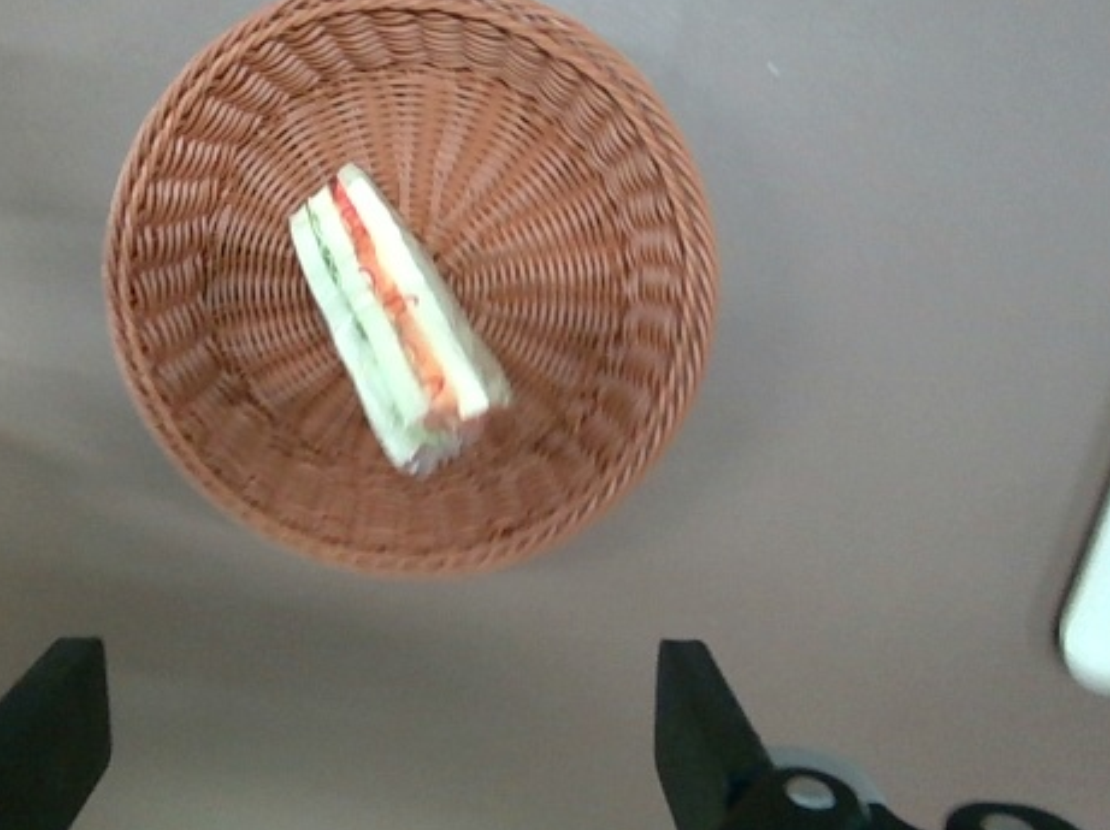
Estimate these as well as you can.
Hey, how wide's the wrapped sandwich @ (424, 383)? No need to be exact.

56 millimeters

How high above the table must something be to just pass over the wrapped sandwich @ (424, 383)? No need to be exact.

129 millimeters

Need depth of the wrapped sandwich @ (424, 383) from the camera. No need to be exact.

392 millimeters

